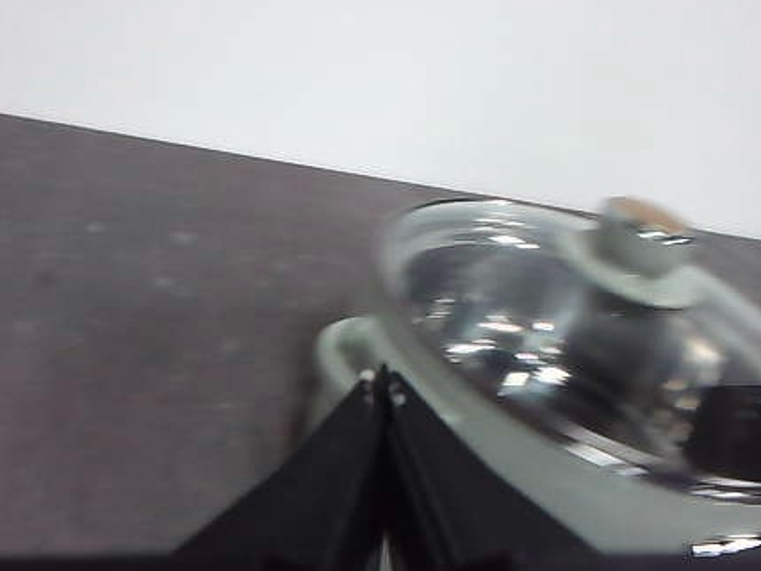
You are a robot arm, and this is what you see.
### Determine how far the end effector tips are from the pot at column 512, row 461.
191 mm

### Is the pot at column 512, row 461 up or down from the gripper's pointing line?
down

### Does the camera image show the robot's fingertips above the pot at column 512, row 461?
yes

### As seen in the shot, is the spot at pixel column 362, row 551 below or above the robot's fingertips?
below

